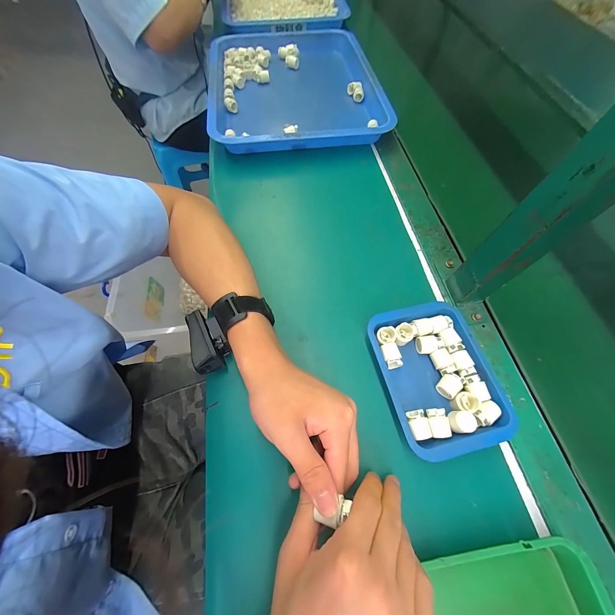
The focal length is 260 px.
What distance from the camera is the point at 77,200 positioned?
0.26 metres

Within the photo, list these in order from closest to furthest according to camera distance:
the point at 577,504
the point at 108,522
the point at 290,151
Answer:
the point at 577,504
the point at 108,522
the point at 290,151

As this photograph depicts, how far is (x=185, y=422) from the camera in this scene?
0.42 m

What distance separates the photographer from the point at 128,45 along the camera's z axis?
564 mm

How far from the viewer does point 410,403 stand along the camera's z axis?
287 mm

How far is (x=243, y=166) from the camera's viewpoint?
465mm

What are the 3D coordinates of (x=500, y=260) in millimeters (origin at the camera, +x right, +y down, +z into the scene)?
(194, -47, 263)

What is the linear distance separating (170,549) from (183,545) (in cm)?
1.6

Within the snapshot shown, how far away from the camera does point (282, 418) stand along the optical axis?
20.9cm

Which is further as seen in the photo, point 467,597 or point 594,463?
point 594,463

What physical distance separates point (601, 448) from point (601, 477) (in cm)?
2.9

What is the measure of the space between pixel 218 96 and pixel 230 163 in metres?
0.18

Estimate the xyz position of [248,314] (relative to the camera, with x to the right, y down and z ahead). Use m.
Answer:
(-0.060, 0.007, 0.266)

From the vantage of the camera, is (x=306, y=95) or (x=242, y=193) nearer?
(x=242, y=193)

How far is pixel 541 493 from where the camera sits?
25.6 centimetres

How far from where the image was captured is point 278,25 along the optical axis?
605 millimetres

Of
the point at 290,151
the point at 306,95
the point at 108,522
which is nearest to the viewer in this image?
the point at 108,522

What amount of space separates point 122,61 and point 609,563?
3.748ft

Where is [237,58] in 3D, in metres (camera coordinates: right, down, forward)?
(-0.149, -0.528, 0.556)

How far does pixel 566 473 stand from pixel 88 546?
0.48m

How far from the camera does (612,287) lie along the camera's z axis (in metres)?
0.37

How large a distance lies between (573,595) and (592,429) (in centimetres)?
15.8

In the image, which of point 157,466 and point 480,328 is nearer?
point 480,328
